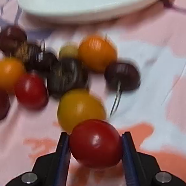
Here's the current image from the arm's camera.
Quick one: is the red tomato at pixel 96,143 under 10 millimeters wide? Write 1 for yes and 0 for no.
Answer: 0
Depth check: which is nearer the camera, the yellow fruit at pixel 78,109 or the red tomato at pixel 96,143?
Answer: The red tomato
